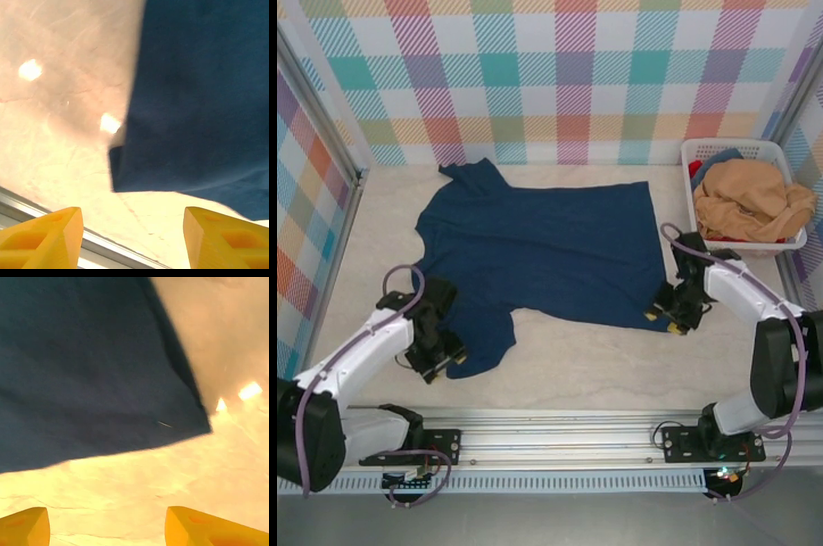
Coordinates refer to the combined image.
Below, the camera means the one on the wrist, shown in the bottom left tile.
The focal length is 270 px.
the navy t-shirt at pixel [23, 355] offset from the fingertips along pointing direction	2.0 in
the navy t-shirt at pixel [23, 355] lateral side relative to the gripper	left
